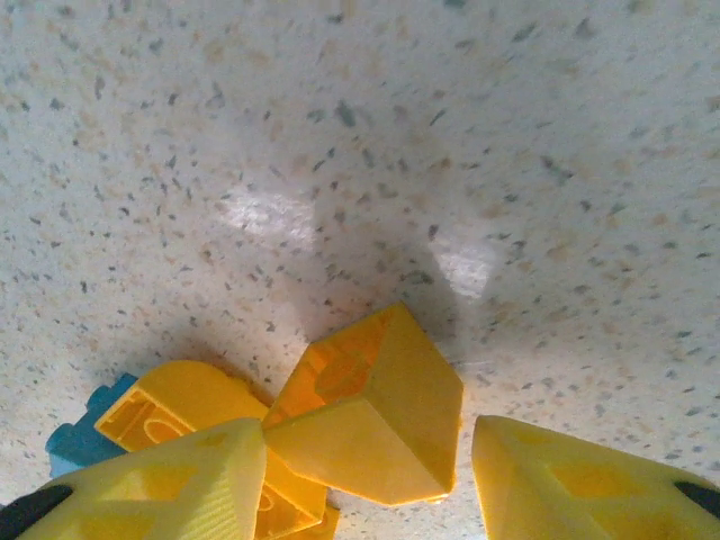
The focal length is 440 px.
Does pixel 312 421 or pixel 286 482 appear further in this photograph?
pixel 286 482

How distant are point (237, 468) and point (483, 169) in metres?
0.070

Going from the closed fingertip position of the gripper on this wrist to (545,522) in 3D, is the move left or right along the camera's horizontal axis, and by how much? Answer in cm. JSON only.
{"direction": "right", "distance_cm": 2.4}

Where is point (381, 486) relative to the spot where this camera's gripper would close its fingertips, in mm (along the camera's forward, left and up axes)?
(-2, -3, -10)

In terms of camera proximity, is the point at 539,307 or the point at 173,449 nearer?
the point at 173,449

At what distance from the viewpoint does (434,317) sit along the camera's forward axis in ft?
0.343

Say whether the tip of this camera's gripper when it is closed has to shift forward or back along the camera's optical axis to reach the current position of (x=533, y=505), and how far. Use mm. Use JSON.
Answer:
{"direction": "back", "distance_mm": 30}

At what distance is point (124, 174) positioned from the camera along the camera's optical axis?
10.4cm

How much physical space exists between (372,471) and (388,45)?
8.1 cm

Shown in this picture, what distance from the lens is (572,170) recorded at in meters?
0.080

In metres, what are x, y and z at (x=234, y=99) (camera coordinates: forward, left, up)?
(0.087, 0.025, 0.035)

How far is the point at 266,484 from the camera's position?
0.385ft

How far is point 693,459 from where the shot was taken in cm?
10.9

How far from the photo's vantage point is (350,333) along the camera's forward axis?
0.107 meters

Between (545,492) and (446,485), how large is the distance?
0.098 feet

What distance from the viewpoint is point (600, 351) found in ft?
0.324

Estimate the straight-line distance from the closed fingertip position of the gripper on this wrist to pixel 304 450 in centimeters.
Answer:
1.4

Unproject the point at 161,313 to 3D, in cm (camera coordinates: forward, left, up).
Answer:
(12.7, 5.8, -1.1)

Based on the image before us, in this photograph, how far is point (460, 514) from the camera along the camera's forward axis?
5.71 inches

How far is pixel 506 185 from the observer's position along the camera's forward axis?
0.275 ft

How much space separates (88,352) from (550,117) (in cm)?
15.2

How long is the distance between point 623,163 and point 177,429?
0.121 m

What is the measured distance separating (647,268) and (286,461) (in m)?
0.086

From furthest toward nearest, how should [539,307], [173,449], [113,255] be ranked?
1. [113,255]
2. [539,307]
3. [173,449]

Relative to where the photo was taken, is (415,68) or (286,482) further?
(286,482)

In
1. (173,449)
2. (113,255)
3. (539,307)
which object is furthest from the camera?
(113,255)

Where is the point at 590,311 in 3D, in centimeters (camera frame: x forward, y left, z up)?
(9.4, -4.9, -0.8)
